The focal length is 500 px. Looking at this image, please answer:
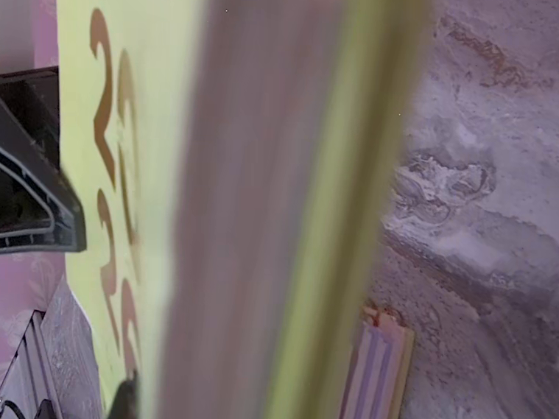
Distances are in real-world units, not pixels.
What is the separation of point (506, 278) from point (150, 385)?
0.254m

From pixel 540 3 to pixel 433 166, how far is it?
0.349ft

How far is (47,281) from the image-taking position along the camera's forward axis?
82.4cm

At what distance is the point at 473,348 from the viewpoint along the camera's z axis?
0.961ft

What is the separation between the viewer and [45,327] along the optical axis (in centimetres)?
76.2

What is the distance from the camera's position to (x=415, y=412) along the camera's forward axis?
0.998 ft

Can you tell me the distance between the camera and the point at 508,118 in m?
0.312

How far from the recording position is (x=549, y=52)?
306 millimetres

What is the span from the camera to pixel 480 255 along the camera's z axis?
0.993ft

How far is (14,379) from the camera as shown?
787 millimetres

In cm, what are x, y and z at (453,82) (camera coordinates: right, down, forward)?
(10.8, -7.9, 34.5)

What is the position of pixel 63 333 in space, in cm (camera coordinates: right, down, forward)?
(-31.2, 16.7, 69.5)

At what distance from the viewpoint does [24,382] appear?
2.453 feet

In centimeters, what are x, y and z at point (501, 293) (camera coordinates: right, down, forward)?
(10.6, 3.6, 29.1)

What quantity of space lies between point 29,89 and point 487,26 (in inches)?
11.19
